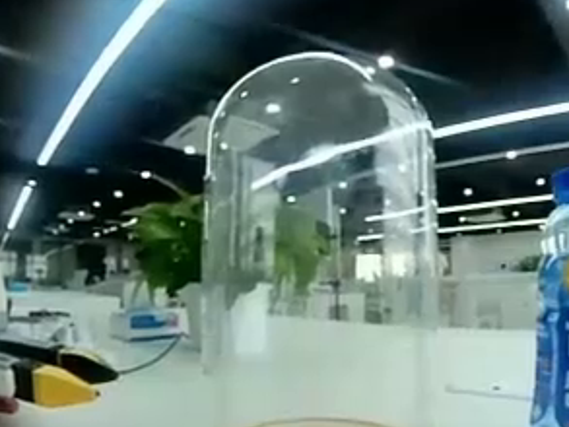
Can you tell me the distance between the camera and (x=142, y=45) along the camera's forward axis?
3.113 m

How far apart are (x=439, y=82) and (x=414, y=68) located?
0.302 metres

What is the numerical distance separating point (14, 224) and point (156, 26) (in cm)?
328.9

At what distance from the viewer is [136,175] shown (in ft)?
16.774

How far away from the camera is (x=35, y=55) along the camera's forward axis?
295.6 centimetres

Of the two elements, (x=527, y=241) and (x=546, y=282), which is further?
(x=527, y=241)

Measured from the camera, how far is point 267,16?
285.0cm

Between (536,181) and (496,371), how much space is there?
4.814 m

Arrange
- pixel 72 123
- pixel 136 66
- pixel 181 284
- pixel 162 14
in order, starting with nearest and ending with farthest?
pixel 181 284 → pixel 162 14 → pixel 136 66 → pixel 72 123

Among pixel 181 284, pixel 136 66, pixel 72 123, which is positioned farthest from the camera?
pixel 72 123

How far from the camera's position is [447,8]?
8.456 feet

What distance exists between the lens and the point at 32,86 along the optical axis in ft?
10.963

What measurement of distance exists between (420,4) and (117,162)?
4.025m

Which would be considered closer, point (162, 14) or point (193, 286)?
point (193, 286)

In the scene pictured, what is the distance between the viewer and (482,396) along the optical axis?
15.14 inches

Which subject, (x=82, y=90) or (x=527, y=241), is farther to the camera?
(x=527, y=241)

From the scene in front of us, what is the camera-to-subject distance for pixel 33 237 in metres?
4.535

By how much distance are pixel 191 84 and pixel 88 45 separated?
41.52 inches

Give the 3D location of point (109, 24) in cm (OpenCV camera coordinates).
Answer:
(-136.8, -147.8, 274.9)

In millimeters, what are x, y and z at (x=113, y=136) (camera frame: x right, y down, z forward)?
(-1997, -915, 4470)

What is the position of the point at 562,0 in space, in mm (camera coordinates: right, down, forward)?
(1942, -1604, 2183)

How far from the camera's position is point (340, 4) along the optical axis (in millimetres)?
2704

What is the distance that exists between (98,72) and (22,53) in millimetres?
776
